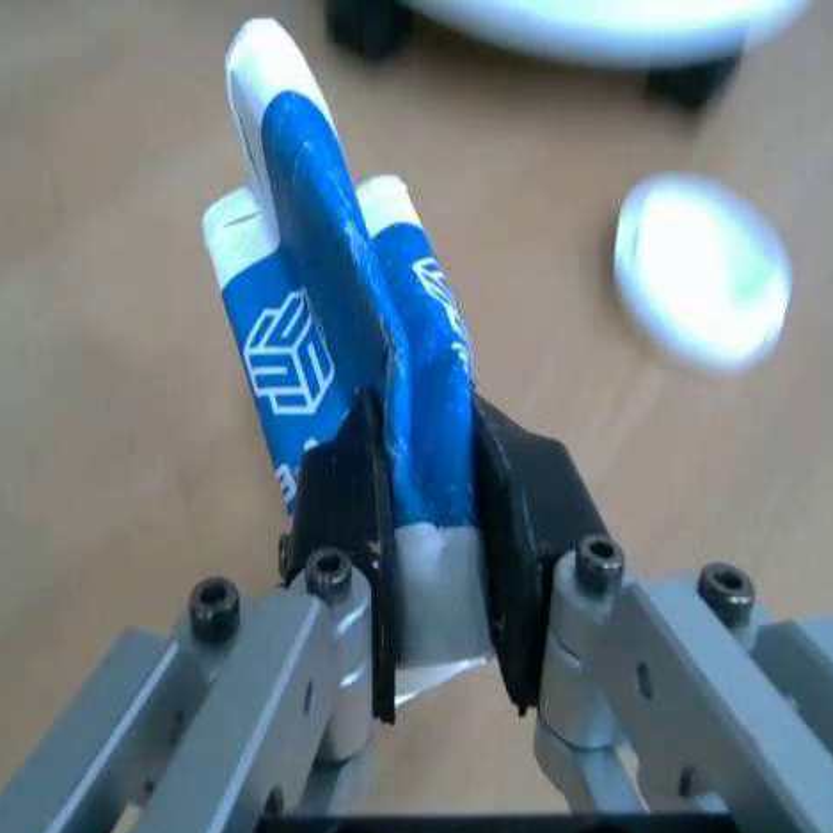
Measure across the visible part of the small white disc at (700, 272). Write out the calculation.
Actual size ≈ 11.7 cm
Endpoints: (612, 258), (791, 287)
Size in the image = √((791 − 612)² + (287 − 258)²) = 181 px
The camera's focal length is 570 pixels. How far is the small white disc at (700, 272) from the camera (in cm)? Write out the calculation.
Depth = focal length × actual size ÷ size in the image = 570 × 11.7 ÷ 181 = 36.8 cm
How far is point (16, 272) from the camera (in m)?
0.348
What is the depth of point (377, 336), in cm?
12.5
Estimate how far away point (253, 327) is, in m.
0.151
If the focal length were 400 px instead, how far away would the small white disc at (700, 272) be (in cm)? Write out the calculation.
Depth = focal length × actual size ÷ size in the image = 400 × 11.7 ÷ 181 = 25.9 cm
